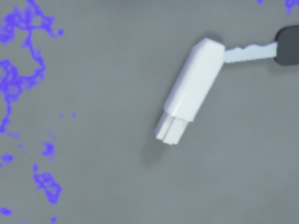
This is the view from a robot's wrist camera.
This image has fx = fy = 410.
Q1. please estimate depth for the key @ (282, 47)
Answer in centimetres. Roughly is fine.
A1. 22cm

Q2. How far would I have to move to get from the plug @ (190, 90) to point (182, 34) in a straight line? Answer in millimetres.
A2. 28mm

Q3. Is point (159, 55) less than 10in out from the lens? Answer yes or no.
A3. yes

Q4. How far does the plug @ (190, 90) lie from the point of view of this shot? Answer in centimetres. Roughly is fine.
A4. 21cm

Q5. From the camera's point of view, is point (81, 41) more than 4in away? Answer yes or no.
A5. yes

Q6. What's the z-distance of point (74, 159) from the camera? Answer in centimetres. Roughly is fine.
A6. 23cm

